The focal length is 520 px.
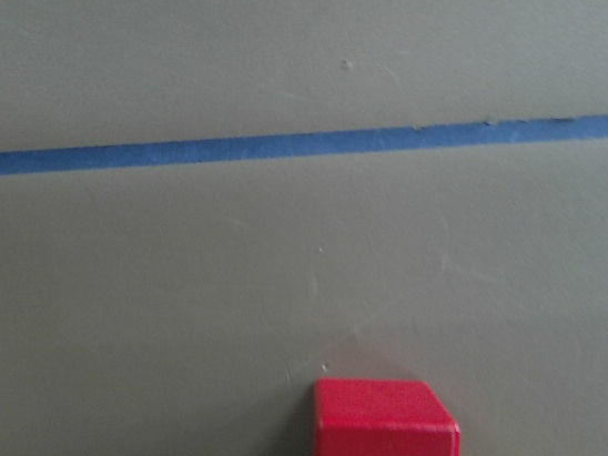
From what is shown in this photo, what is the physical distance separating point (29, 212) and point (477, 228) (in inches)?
7.69

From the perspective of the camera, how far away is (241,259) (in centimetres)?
22.5

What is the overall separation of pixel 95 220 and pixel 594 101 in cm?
22.2

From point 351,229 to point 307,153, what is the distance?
1.49 inches

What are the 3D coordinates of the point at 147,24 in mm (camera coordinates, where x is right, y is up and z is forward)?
(-68, 88, 225)

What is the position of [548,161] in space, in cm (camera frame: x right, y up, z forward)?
(10.6, 2.9, 22.5)

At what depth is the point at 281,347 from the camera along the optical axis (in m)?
0.225

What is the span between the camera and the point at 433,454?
0.174 m

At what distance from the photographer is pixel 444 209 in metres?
0.225

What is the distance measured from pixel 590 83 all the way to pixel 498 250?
0.270 ft

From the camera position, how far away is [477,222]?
225 mm

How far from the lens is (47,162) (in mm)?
225

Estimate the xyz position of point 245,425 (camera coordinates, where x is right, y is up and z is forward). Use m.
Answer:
(-0.026, -0.087, 0.225)

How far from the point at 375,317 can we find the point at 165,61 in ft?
0.471

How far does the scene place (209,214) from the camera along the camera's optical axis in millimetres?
225

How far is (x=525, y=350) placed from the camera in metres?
0.225

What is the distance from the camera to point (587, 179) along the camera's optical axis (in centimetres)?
22.5

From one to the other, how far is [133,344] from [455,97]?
0.177 metres
